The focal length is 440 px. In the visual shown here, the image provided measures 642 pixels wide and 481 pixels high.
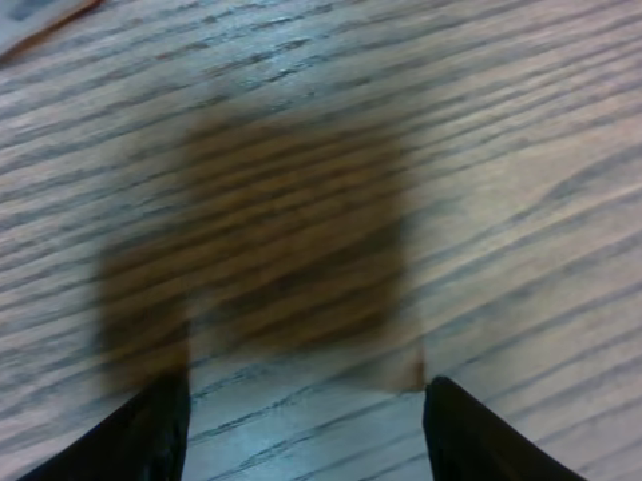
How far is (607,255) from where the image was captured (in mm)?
102

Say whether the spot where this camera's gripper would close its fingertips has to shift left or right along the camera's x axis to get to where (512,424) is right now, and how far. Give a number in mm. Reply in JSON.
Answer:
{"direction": "right", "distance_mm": 50}

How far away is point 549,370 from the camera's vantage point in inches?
4.19

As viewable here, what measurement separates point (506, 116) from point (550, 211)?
0.94 inches

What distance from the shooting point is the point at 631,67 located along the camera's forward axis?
3.71 inches

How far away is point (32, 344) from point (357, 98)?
0.280 ft

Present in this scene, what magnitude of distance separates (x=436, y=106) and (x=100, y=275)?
0.08 m

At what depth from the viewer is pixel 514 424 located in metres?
0.11

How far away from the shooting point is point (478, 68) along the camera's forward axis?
0.09 metres

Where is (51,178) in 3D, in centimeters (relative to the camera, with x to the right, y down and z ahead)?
(-5.3, -1.2, 8.4)

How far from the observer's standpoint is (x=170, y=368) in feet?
0.31

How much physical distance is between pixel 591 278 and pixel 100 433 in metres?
0.11

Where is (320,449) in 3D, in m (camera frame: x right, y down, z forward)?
(0.000, 0.050, 0.103)

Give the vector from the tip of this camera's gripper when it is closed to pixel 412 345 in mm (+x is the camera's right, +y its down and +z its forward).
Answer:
(24, -10, 6)

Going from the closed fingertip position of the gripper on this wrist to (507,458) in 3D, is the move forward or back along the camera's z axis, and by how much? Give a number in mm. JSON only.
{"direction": "back", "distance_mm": 34}

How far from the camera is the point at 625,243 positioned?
102 mm

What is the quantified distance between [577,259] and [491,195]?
2.7 centimetres

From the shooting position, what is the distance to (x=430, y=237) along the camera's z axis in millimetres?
96

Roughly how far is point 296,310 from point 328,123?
0.133 ft

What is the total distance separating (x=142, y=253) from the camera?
8.9cm

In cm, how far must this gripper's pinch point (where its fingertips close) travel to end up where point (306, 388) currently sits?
0.5

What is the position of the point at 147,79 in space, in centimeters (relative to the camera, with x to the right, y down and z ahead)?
(-3.4, -3.1, 8.3)
